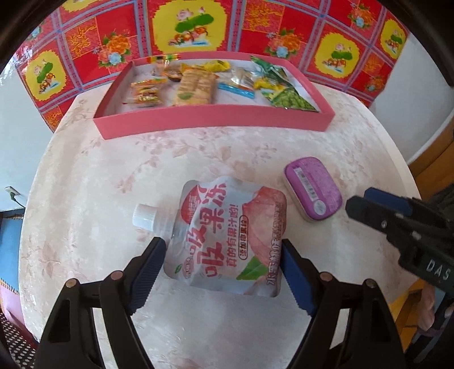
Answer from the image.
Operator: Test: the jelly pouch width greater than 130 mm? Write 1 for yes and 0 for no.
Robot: 0
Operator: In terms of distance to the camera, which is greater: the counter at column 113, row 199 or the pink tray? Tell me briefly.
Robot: The pink tray, it's more distant.
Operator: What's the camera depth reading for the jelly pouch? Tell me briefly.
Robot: Close to 98 mm.
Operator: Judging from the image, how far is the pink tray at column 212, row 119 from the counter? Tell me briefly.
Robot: About 120 mm apart.
